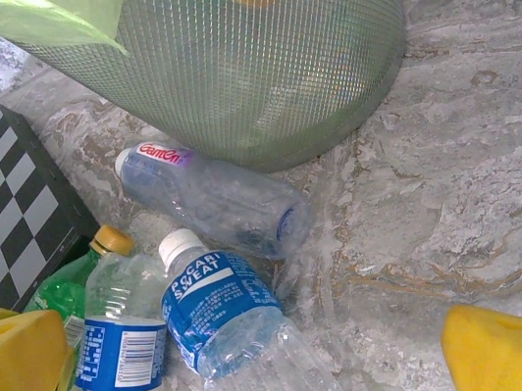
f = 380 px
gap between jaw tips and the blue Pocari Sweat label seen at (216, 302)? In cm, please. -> 12.6 cm
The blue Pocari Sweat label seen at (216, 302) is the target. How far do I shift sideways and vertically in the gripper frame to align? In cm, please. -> left by 2.0 cm, then down by 8.0 cm
